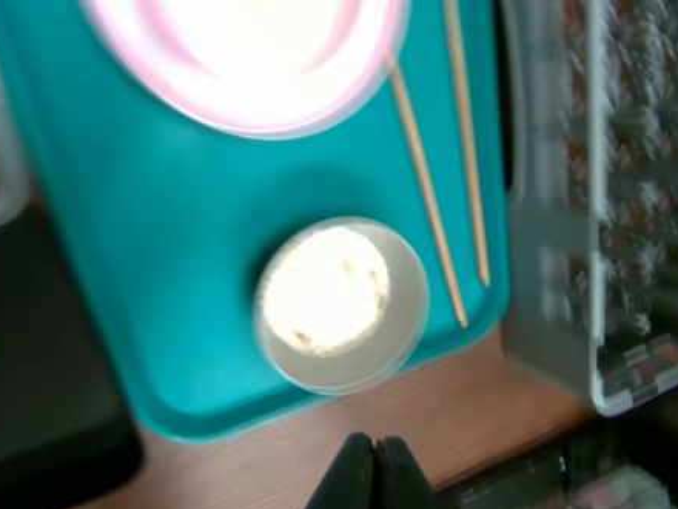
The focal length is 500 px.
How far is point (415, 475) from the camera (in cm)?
7.3
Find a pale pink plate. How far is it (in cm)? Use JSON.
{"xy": [267, 67], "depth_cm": 31.0}
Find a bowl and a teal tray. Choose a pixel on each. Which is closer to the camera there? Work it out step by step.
Bowl: at (341, 372), depth ≈ 35.9 cm
Teal tray: at (181, 199), depth ≈ 31.7 cm
Comparison: 31.7 < 35.9
Closer to the camera: teal tray
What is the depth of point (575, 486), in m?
0.533
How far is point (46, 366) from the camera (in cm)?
31.2
